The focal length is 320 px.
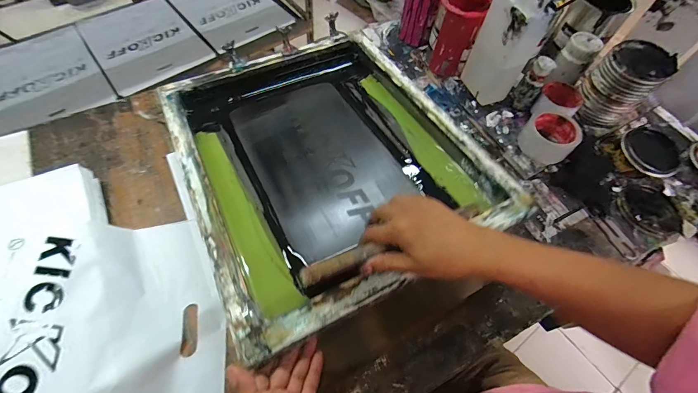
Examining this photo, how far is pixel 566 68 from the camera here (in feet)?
2.214

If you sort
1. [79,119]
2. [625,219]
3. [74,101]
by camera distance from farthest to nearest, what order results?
[74,101] → [79,119] → [625,219]

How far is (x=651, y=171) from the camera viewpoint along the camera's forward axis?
59.3 cm

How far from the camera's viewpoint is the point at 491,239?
1.114 feet

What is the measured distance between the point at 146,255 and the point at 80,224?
10.8cm

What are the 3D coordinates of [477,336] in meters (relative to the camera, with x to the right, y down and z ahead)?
(0.191, 0.209, 0.481)

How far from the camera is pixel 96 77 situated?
1211 mm

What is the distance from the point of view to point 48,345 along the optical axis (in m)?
0.399

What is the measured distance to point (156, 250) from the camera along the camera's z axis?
517mm

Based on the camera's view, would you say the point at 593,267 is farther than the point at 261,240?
No

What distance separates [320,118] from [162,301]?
0.418 meters

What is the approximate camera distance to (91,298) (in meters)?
0.443

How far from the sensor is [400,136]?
61.7 cm

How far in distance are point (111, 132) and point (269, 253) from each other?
442 mm

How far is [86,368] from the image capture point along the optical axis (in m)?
0.397

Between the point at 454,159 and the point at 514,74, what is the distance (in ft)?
0.770

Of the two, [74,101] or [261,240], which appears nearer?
[261,240]

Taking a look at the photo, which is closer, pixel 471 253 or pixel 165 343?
pixel 471 253

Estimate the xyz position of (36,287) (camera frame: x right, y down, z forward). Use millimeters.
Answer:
(-419, 122, 434)

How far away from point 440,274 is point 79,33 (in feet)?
5.615

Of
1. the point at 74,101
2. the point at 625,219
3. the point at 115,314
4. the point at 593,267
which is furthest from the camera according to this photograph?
the point at 74,101

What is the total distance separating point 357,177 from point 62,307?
1.483 feet

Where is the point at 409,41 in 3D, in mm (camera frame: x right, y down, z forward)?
(149, -379, 791)
